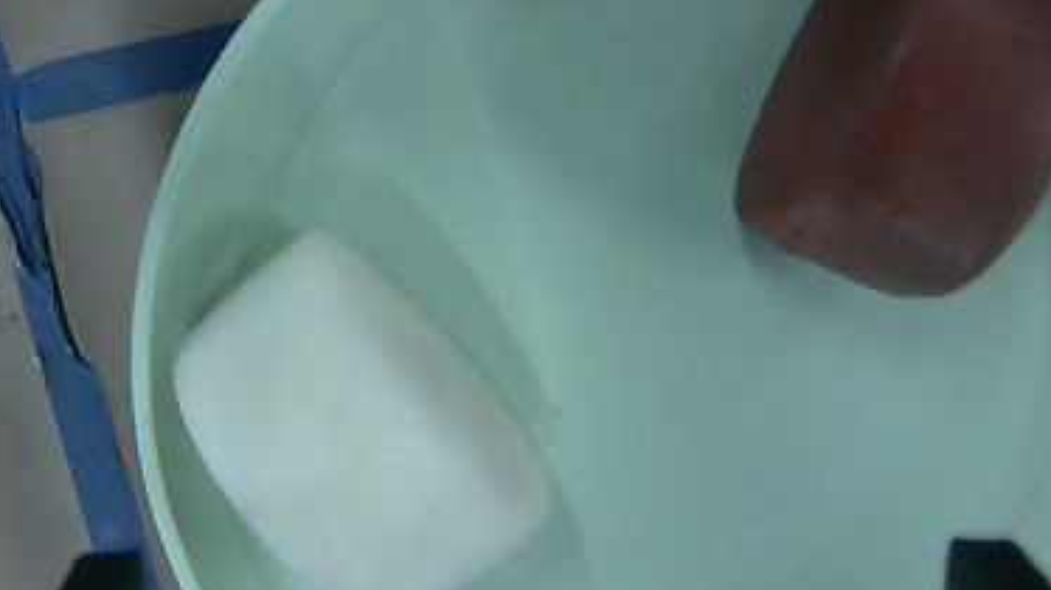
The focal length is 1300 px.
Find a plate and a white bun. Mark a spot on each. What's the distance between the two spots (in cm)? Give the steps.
Plate: pixel (653, 363), depth ≈ 22.8 cm
White bun: pixel (361, 428), depth ≈ 20.4 cm
Difference in the image plane ≈ 5.0 cm
Depth difference = 22.8 - 20.4 = 2.4 cm
Distance = √(difference in the image plane² + depth difference²) = √(5.0² + 2.4²) = 5.5 cm
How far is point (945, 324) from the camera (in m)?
0.229
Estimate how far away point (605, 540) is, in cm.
23.4
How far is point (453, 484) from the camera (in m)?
0.207
